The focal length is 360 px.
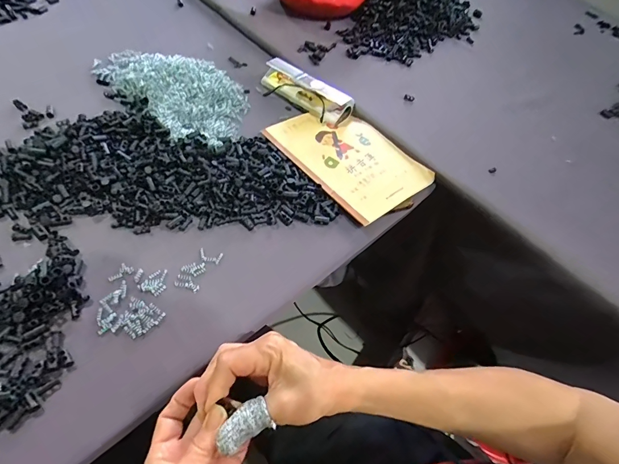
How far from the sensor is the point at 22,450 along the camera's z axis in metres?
0.274

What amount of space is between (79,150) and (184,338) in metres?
0.263

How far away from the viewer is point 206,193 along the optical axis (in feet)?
1.411

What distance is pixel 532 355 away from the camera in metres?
0.558

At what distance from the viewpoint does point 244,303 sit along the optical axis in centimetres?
36.9

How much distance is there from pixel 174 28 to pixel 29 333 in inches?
22.94

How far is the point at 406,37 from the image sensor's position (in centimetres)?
68.0

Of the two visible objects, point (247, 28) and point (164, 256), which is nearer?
point (164, 256)

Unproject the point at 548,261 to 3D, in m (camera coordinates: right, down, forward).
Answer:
(0.285, 0.036, 0.426)

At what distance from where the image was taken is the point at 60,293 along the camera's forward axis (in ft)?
1.122

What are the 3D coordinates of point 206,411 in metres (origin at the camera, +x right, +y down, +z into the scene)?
(-0.079, 0.138, 0.274)

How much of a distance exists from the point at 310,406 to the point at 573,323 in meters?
0.388

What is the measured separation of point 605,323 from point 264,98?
55.1 centimetres

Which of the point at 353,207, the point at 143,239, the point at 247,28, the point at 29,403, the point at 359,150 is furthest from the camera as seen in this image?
the point at 247,28

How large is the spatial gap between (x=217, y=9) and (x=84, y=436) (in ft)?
2.356

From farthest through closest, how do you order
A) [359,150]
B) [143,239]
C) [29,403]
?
1. [359,150]
2. [143,239]
3. [29,403]

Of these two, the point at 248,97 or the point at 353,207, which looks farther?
the point at 248,97

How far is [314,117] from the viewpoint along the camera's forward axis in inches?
20.99

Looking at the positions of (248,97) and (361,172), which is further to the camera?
(248,97)

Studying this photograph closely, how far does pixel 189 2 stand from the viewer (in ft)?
2.333

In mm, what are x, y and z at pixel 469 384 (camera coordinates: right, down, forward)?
(140, 134, 312)

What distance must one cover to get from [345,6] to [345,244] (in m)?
0.523

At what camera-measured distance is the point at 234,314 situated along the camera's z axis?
14.17 inches
